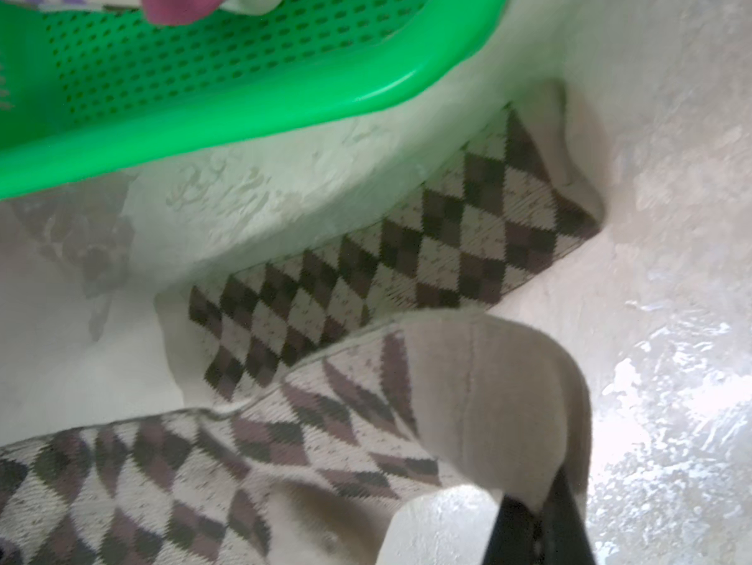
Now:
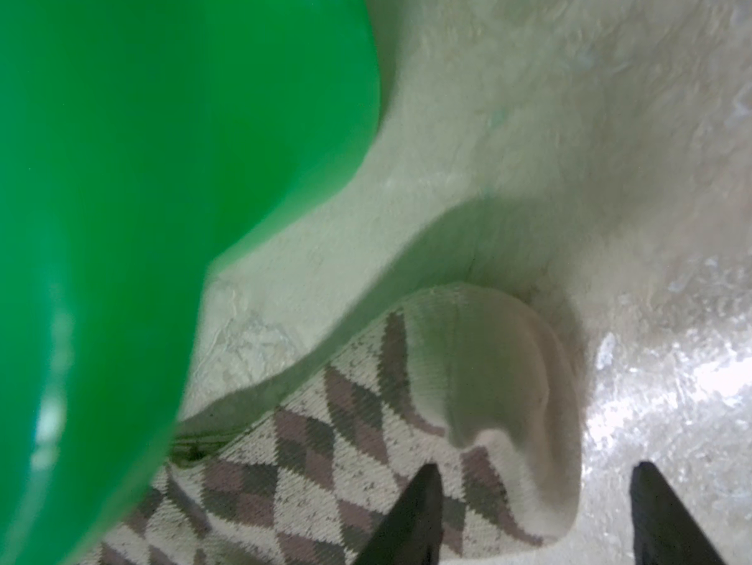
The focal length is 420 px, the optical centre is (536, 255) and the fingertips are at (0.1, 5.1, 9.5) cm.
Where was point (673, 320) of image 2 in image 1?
[670, 132]
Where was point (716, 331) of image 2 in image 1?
[696, 136]
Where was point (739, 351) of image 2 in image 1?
[710, 149]
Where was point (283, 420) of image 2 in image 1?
[429, 201]
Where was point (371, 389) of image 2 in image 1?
[498, 158]
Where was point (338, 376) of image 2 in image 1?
[474, 157]
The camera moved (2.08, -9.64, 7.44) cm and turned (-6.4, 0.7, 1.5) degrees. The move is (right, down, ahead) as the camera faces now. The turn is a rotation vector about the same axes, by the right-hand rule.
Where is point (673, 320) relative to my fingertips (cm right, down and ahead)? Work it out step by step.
In image 1: (670, 132)
Lens distortion: small, but non-square pixels can throw off triangulation
Depth ≈ 12.1 cm
Right of the camera = (x − centre x) × depth ÷ focal length = (673 − 536) × 12.1 ÷ 420 = 3.9 cm
Down from the camera = (y − centre y) × depth ÷ focal length = (320 − 255) × 12.1 ÷ 420 = 1.9 cm
From the fingertips = (right, down, depth) − fingertips = (3.9, 1.9, 12.1) − (0.1, 5.1, 9.5) = (3.8, -3.2, 2.6) cm
Is that point where the fingertips would close? no
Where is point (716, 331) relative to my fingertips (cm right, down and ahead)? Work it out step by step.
In image 1: (696, 136)
Lens distortion: small
With the camera's turn undone = (696, 136) rotated by (6.4, -0.7, -1.5) degrees = (692, 80)
Disparity in y = 80 − 331 = -251 px
Pixels from centre = 80 − 255 = -175 px
Depth = (focal length × move down − pixels from centre × move ahead) ÷ disparity = (420 × (-9.64) − (-175) × 7.44) ÷ (-251) = (-4048.8 − (-1302)) ÷ (-251) = -2746.8 ÷ (-251) = 10.9 cm
Right of the camera = (x − centre x) × depth ÷ focal length = (716 − 536) × 10.9 ÷ 420 = 4.7 cm
Down from the camera = (y − centre y) × depth ÷ focal length = (331 − 255) × 10.9 ÷ 420 = 2.0 cm
From the fingertips = (right, down, depth) − fingertips = (4.7, 2.0, 10.9) − (0.1, 5.1, 9.5) = (4.6, -3.1, 1.4) cm
Is that point where the fingertips would close? no
